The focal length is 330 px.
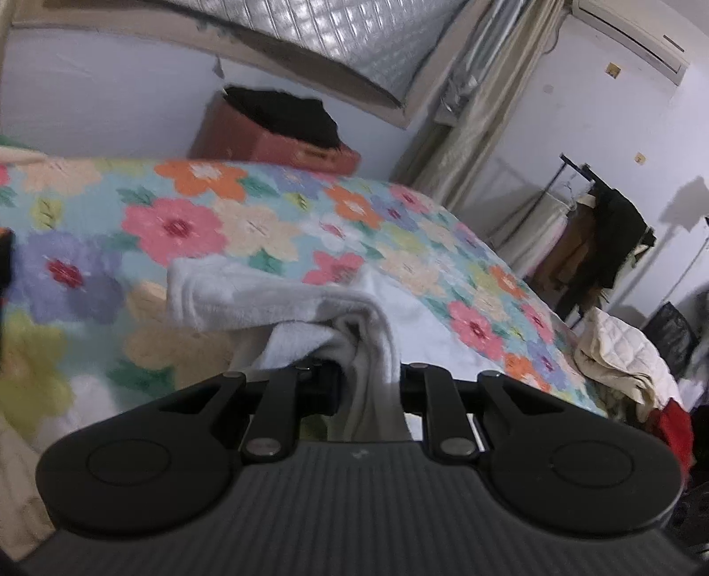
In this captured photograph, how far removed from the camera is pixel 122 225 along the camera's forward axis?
35.9 cm

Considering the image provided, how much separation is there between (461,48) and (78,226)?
1.741 m

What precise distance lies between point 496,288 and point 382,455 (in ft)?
3.203

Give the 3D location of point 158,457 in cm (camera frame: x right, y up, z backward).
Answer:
(-4.1, -3.8, -5.1)

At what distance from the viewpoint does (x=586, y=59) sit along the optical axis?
1.257m

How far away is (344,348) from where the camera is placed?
0.364ft

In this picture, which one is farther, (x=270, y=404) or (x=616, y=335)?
(x=616, y=335)

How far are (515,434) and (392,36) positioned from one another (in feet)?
4.114

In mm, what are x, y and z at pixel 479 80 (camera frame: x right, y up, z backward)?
(586, 934, -1324)

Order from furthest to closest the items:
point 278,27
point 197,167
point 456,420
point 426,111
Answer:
1. point 426,111
2. point 278,27
3. point 197,167
4. point 456,420

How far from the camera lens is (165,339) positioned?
290 millimetres

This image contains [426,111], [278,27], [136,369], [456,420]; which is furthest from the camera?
[426,111]

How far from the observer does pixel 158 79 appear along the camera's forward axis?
66.0 centimetres

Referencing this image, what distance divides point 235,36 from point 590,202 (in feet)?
4.970

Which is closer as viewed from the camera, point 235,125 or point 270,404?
point 270,404

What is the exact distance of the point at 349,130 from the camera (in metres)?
1.334

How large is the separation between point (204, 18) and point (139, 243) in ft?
2.295

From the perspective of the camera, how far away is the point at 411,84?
1355 millimetres

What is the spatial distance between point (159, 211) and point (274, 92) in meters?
0.616

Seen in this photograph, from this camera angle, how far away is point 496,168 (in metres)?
1.729

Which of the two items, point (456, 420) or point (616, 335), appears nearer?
point (456, 420)

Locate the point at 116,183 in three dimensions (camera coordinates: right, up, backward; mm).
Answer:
(-381, 143, -405)

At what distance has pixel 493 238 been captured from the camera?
1618 millimetres
